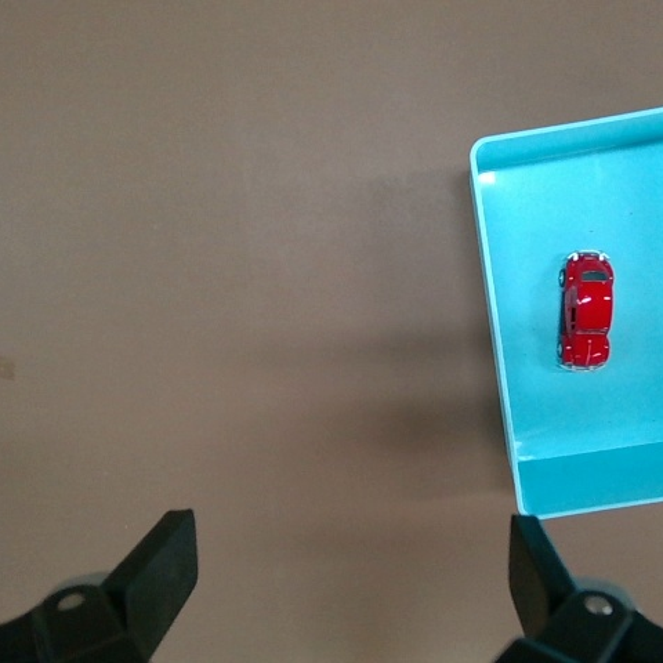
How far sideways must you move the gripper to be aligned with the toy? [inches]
right: 7.6 in

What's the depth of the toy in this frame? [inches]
19.3 in

